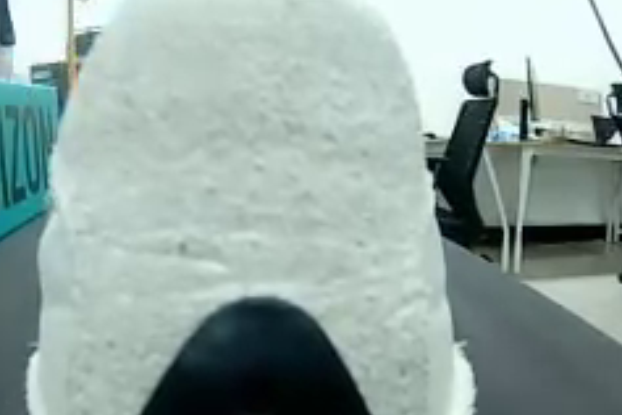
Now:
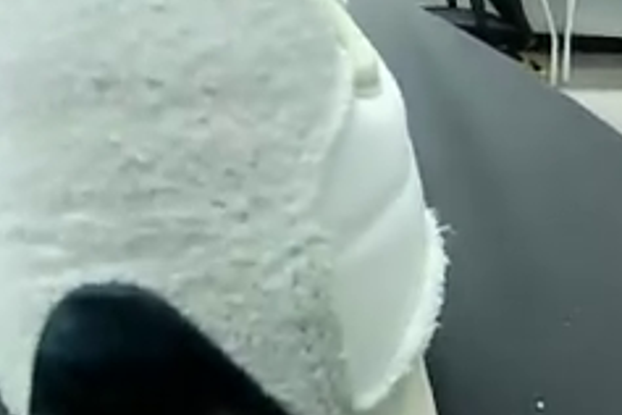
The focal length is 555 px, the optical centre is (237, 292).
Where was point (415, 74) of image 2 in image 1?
hidden
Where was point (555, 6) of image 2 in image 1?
[507, 198]
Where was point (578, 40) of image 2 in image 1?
[530, 231]
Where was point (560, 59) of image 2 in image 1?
[511, 251]
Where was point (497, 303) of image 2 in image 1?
out of view
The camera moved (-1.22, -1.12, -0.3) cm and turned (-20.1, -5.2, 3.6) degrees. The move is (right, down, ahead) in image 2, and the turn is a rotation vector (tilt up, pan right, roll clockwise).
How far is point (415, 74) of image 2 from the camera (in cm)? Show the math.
Same point in image 1: hidden, so can't triangulate
Estimated depth ≈ 34.4 cm
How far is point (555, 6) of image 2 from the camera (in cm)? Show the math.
Same point in image 1: (507, 198)
Lens distortion: too large to triangulate
Estimated depth ≈ 254.8 cm
